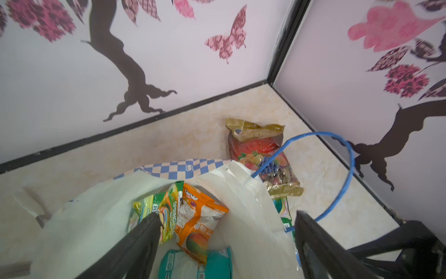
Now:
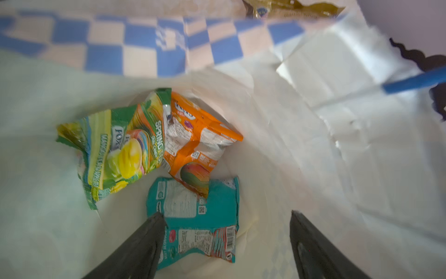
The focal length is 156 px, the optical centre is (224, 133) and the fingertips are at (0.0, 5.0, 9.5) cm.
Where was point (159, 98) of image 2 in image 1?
[176, 187]
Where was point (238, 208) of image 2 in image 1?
[231, 276]
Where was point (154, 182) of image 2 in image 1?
[165, 254]
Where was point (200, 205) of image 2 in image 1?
[200, 272]
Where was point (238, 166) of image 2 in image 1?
[229, 236]
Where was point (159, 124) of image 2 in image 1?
[175, 204]
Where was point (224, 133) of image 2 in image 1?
[216, 207]
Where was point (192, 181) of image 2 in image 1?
[194, 248]
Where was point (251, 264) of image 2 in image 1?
out of view
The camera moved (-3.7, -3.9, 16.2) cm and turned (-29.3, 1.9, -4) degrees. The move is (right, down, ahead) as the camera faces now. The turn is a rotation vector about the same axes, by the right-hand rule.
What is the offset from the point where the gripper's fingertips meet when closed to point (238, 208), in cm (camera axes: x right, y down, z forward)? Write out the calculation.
In image 1: (231, 276)
Lens distortion: small, but non-square pixels can throw off triangulation
Estimated depth ≈ 28.7 cm
Right of the camera ≈ 2.5 cm
Down from the camera ≈ 12.9 cm
From the fingertips = (right, down, depth) − fingertips = (2.5, 12.9, 28.7) − (0.0, 5.0, 9.5) = (2.5, 7.9, 19.2) cm
Would closing now pinch that exact spot? no
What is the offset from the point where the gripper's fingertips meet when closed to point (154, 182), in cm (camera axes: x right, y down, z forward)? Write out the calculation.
In image 1: (165, 254)
Lens distortion: small, but non-square pixels can throw off triangulation
Estimated depth ≈ 28.1 cm
Right of the camera ≈ -12.7 cm
Down from the camera ≈ 8.3 cm
From the fingertips = (right, down, depth) − fingertips = (-12.7, 8.3, 28.1) − (0.0, 5.0, 9.5) = (-12.7, 3.3, 18.6) cm
Would closing now pinch that exact spot? no
